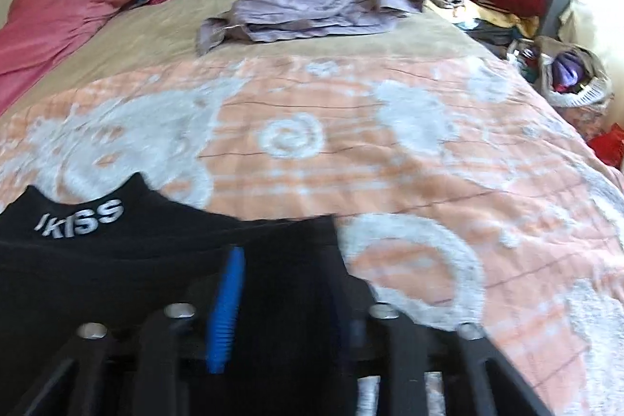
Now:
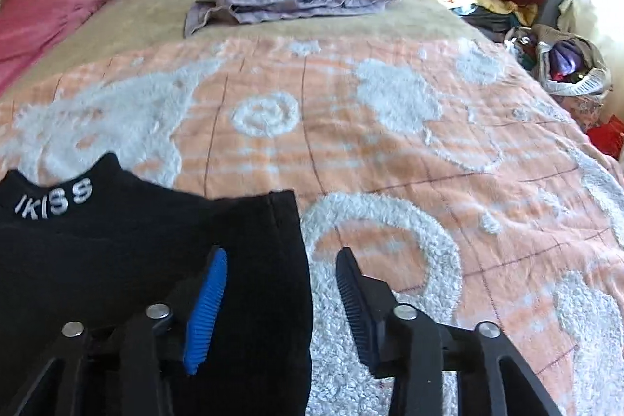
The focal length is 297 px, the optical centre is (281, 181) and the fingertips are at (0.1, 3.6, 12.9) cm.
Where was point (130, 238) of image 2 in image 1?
[165, 260]
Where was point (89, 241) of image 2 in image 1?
[121, 263]
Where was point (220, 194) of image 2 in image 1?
[254, 216]
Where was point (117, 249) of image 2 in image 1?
[152, 272]
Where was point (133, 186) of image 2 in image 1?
[162, 207]
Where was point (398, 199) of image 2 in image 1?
[424, 218]
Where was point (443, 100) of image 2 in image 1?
[458, 120]
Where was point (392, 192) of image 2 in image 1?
[418, 212]
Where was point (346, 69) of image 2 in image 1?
[365, 90]
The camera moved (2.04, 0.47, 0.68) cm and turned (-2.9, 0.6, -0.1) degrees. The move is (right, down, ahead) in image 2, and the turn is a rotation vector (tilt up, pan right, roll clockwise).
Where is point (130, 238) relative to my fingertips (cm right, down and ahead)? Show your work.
Same point in image 1: (165, 260)
Lens distortion: too large to triangulate
Depth by eye ≈ 16.3 cm
Right of the camera ≈ -9.3 cm
Down from the camera ≈ 3.5 cm
Offset = (right, down, depth) − fingertips = (-9.3, 3.5, 16.3) − (0.1, 3.6, 12.9) = (-9.4, -0.1, 3.4) cm
Between the fingers? no
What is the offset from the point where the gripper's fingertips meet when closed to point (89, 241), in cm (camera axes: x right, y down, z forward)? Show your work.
Same point in image 1: (121, 263)
Lens distortion: too large to triangulate
Depth by eye ≈ 16.2 cm
Right of the camera ≈ -12.6 cm
Down from the camera ≈ 3.9 cm
Offset = (right, down, depth) − fingertips = (-12.6, 3.9, 16.2) − (0.1, 3.6, 12.9) = (-12.7, 0.3, 3.3) cm
Between the fingers? no
